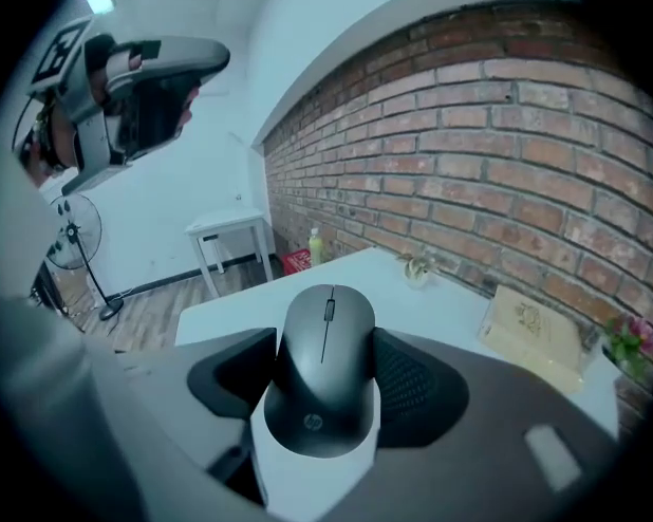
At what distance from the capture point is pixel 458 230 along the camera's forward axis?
31.4 centimetres

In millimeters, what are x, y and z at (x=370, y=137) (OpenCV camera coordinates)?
(146, -406, 434)

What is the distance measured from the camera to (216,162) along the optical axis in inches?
53.99

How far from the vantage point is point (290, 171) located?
1.043 m

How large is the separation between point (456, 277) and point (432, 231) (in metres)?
0.135

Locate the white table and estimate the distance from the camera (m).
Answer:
(432, 300), 0.306 m

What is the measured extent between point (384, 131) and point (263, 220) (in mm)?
1781

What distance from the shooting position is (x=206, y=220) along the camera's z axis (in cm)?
111.7

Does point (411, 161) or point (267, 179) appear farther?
point (267, 179)

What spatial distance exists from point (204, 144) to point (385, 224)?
2023 millimetres

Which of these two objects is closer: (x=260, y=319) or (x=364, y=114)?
(x=260, y=319)

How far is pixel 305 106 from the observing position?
2.147 ft

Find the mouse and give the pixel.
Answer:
(321, 395)

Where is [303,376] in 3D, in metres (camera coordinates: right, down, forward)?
(-0.012, 0.059, 0.071)

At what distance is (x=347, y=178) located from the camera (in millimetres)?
587

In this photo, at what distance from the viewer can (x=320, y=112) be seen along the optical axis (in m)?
0.579

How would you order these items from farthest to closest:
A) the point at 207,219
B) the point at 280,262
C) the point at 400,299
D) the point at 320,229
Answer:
the point at 280,262 > the point at 207,219 > the point at 320,229 > the point at 400,299

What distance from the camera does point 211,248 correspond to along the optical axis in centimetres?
171.8

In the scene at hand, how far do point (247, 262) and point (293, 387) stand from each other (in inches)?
88.18
